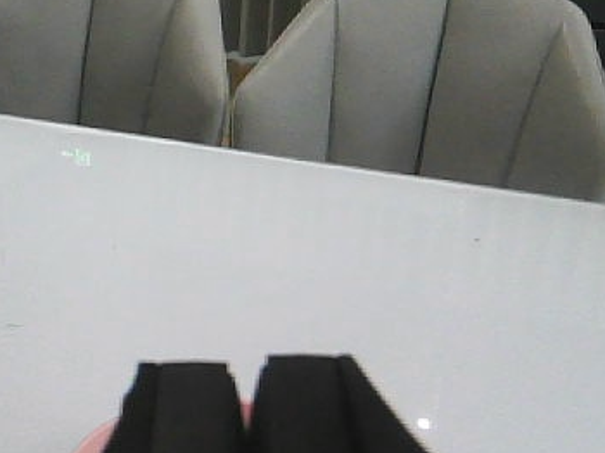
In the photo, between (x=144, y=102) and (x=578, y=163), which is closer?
(x=578, y=163)

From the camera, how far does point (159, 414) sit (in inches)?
3.91

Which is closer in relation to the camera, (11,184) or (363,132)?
(11,184)

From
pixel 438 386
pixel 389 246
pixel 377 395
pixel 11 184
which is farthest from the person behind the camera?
pixel 11 184

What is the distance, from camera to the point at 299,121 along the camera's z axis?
113.8cm

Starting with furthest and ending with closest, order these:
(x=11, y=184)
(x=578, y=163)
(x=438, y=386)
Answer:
(x=578, y=163) > (x=11, y=184) > (x=438, y=386)

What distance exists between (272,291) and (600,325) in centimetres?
24.4

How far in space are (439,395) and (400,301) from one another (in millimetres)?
114

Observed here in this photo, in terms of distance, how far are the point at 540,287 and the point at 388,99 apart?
525 millimetres

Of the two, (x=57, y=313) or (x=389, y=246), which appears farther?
(x=389, y=246)

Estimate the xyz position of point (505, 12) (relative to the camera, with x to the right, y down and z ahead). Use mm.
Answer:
(265, -280, 1128)

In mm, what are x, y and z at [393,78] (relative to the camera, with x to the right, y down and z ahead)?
(124, -202, 1162)

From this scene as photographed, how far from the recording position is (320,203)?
2.659 feet

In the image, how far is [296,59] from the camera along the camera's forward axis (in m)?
1.12

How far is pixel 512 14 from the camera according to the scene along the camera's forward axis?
1124mm

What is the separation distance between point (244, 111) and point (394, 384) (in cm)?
60.8

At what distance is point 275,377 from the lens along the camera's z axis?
112 mm

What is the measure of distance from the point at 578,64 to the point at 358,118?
283mm

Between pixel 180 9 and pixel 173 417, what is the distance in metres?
1.12

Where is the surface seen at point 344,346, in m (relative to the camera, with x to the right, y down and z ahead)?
(0.029, 0.082, 0.590)

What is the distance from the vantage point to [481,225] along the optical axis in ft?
2.62

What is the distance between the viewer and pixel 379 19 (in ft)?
3.78

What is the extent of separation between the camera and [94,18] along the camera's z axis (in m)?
1.22
